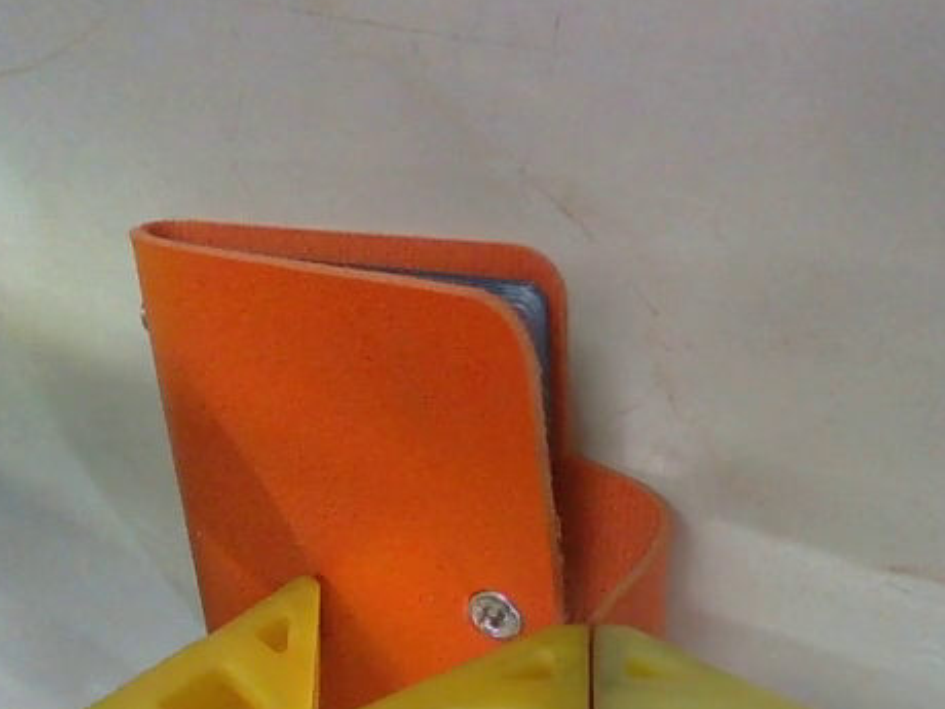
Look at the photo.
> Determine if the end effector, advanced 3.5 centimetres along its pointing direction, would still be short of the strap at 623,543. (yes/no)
no
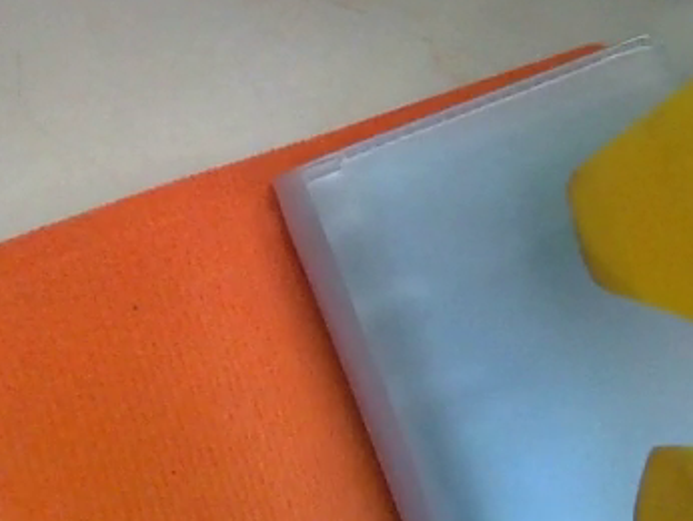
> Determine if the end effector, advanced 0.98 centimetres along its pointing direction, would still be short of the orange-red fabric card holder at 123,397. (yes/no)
yes
